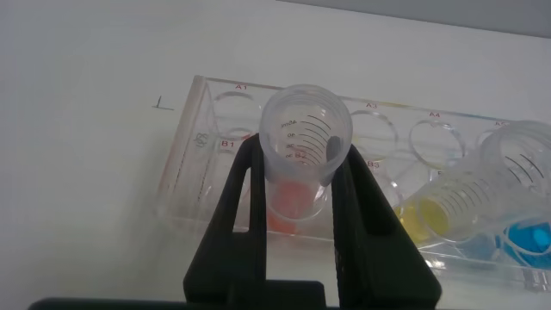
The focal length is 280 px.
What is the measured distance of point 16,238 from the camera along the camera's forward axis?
18.3 centimetres

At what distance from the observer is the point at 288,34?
0.924 ft

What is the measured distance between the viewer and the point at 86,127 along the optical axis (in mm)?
223

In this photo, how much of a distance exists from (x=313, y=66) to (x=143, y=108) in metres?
0.157

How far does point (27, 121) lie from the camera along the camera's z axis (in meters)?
0.222

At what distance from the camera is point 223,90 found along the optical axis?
0.805 feet

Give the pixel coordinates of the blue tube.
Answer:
(525, 214)

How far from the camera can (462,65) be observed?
27.3cm

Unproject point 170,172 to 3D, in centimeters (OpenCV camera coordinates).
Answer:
(-7.7, 1.1, 20.9)

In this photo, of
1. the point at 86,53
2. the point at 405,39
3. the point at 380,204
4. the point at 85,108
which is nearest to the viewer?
the point at 380,204

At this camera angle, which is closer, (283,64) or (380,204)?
(380,204)

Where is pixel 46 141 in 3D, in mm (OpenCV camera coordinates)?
(-177, -13, 215)

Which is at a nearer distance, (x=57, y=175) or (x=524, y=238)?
(x=524, y=238)

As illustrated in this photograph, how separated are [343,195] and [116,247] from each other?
162 mm

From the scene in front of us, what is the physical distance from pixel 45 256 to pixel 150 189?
75 millimetres

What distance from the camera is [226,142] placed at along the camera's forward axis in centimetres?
22.3

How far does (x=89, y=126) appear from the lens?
0.223 m

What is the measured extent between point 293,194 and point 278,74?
0.551 feet
